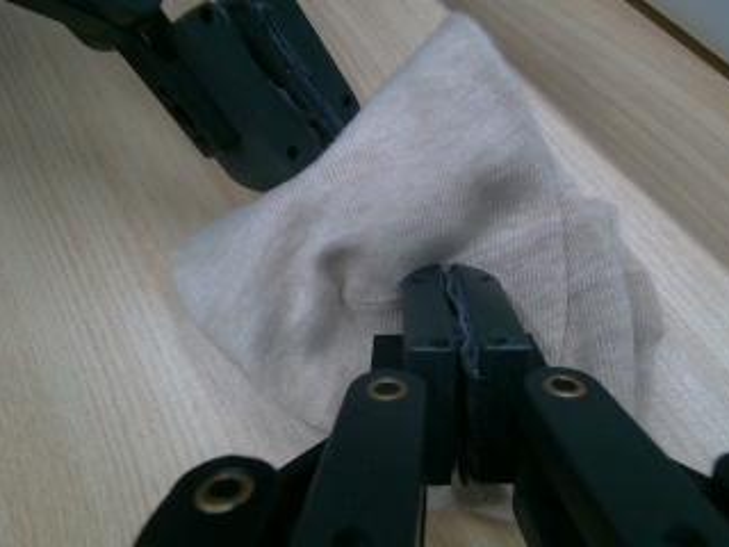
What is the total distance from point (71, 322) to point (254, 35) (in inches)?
3.57

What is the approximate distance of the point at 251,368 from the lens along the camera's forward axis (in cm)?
9.6

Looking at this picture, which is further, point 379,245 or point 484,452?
point 379,245

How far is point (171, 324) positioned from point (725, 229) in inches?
5.63

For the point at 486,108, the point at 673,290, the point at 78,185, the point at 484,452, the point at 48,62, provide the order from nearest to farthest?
the point at 484,452
the point at 486,108
the point at 673,290
the point at 78,185
the point at 48,62

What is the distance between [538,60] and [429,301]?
105 millimetres

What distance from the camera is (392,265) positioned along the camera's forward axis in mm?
89

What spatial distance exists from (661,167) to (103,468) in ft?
0.521

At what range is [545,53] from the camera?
0.480ft

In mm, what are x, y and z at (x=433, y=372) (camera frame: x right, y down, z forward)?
(10, 13, 67)

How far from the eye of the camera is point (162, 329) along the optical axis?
0.432 ft

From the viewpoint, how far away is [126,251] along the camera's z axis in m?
0.142

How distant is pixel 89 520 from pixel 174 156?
9.8cm

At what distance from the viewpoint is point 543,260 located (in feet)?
0.295

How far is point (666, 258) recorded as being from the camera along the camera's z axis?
0.117m

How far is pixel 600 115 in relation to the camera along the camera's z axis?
0.443 feet

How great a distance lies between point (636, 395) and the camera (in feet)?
0.348

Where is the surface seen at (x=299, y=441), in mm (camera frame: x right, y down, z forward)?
(-14, 37, 111)

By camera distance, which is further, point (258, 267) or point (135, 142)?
point (135, 142)

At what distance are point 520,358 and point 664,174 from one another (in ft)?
0.303

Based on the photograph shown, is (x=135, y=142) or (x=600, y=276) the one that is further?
(x=135, y=142)

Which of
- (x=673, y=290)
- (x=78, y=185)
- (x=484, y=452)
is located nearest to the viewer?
(x=484, y=452)

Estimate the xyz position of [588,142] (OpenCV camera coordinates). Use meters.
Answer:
(0.062, -0.036, 0.132)
